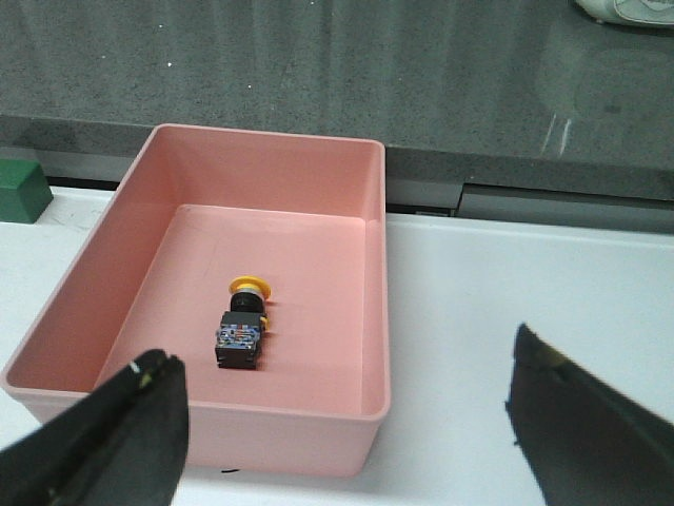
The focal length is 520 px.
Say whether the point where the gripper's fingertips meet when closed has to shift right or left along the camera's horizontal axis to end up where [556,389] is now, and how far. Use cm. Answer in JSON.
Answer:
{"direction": "right", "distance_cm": 3.6}

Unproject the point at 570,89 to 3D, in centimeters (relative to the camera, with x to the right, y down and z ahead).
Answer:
(30.6, -19.6, 67.8)

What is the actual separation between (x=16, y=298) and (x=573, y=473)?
1.731 feet

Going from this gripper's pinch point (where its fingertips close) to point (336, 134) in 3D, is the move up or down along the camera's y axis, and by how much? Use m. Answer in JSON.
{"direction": "up", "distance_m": 0.147}

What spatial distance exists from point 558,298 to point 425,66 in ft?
1.173

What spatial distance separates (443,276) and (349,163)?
0.510 feet

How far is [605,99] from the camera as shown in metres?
0.663

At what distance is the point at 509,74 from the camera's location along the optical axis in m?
0.703

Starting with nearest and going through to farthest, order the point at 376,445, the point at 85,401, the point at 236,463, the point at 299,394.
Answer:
the point at 85,401 → the point at 236,463 → the point at 376,445 → the point at 299,394

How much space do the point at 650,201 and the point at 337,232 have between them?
0.354 m

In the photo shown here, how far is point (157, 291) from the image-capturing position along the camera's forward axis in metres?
0.501

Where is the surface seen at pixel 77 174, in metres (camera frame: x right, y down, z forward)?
(-0.299, -0.077, 0.608)

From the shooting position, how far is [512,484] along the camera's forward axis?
389 millimetres

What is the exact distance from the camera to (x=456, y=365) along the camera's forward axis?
46.3 cm

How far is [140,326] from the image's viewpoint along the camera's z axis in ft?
1.544

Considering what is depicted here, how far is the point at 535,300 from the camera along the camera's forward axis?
52.6cm

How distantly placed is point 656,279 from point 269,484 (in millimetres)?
450

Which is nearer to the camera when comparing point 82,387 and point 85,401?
point 85,401

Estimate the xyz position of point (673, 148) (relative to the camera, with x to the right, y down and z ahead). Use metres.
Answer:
(0.379, -0.103, 0.584)

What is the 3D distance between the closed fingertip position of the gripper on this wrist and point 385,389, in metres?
0.216

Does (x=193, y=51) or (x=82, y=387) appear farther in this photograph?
(x=193, y=51)

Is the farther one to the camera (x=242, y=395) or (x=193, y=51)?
(x=193, y=51)

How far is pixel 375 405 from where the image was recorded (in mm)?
349

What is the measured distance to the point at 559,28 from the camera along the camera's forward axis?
2.739 ft

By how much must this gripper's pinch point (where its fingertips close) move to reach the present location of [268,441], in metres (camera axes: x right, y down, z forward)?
(-0.046, 0.098, 0.223)

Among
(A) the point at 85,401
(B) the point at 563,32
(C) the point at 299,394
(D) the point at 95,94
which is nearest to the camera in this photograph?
(A) the point at 85,401

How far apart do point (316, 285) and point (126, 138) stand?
10.21 inches
